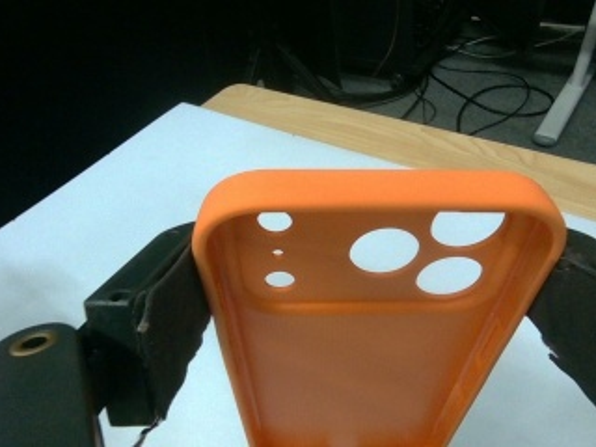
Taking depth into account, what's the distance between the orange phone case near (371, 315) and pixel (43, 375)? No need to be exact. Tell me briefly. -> Looks like 64 mm.
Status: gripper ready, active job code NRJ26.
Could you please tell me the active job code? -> The active job code is NRJ26.
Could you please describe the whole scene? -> An orange phone case with round openings near its top is held between two dark gripper fingers. Beneath it is a white surface, with a light wood edge visible behind it. In the background, black cables lie on a grey floor, and the upper left is very dark.
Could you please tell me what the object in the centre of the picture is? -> It is an orange phone case with several camera cutouts.
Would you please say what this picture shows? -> The picture shows an orange phone case held between the dark jaws of a gripper above a white surface.
